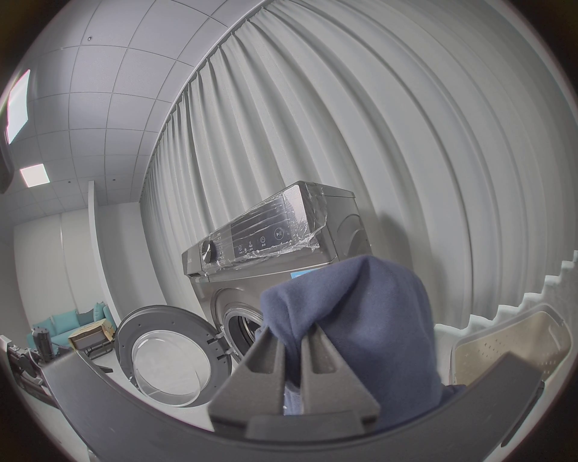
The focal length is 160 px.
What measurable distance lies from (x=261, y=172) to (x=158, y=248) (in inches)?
113.24

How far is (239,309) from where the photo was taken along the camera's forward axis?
37.8 centimetres

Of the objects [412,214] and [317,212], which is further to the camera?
[412,214]

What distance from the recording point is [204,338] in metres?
0.44

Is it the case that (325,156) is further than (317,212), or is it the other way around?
(325,156)

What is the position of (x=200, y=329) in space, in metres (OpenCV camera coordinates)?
(-0.309, 0.342, 0.439)

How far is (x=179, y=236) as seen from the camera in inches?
64.43

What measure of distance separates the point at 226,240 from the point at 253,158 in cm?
74.0

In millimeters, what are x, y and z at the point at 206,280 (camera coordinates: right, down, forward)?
(-253, 151, 431)

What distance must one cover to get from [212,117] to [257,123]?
0.57 m

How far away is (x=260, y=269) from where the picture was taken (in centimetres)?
28.3

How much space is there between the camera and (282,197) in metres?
0.24

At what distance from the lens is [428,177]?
1.648 feet

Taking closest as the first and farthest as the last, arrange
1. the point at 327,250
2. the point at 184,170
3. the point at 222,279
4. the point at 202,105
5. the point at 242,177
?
the point at 327,250 → the point at 222,279 → the point at 242,177 → the point at 202,105 → the point at 184,170

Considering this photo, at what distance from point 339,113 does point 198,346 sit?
1.16 metres

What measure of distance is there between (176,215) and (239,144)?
4.097 ft

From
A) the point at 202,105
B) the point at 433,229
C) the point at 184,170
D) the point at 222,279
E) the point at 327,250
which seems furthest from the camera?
the point at 184,170

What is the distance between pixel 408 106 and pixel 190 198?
173.7 centimetres

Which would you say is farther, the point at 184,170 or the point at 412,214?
the point at 184,170

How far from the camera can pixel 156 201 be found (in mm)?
2148

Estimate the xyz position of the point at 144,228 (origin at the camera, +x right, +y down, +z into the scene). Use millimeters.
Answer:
(-3715, -49, 3126)

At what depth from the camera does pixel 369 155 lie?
60.2 centimetres

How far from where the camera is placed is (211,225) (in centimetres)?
125.5
